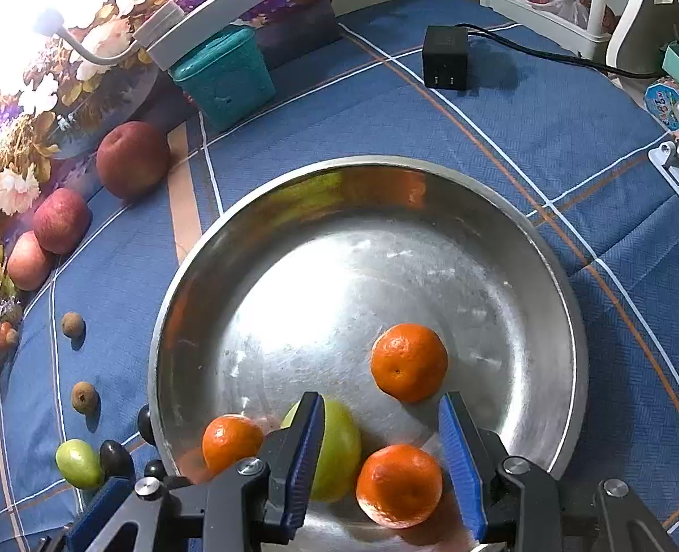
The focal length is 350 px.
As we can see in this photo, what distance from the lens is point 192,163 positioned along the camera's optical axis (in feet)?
0.985

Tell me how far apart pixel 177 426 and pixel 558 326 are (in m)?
0.210

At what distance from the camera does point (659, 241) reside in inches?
6.27

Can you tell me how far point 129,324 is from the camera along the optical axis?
242mm

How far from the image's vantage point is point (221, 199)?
0.265 m

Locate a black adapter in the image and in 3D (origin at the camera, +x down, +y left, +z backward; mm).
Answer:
(446, 65), at (-177, -81, -239)

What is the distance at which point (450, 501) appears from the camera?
13.6cm

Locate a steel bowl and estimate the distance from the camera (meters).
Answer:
(545, 286), 0.146 meters

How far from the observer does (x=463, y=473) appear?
0.073 metres

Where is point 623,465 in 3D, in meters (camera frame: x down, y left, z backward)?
(0.097, -0.149, -0.116)

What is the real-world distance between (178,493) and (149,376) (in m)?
0.131

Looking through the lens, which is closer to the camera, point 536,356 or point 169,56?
point 536,356

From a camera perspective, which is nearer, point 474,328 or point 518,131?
point 474,328

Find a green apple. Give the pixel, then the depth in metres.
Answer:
(338,458), 0.142 metres

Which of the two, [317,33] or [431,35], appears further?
[317,33]

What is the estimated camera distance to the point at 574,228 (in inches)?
7.12

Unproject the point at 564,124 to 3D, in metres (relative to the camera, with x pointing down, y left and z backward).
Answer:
(-0.129, -0.175, -0.218)

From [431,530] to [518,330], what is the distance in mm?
112

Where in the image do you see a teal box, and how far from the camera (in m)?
[225, 71], 0.263 m

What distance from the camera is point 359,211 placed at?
0.701 ft

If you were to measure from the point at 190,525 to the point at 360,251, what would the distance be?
0.173 metres
